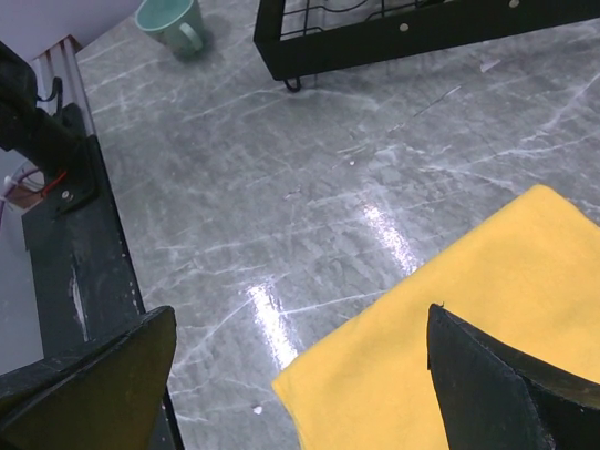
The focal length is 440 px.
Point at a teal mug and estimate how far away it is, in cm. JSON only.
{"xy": [168, 21], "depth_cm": 58.0}
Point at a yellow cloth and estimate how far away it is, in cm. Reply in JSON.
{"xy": [538, 277], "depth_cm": 29.3}
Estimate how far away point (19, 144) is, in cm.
51.1
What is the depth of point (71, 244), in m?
0.511
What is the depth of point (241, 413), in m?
0.360
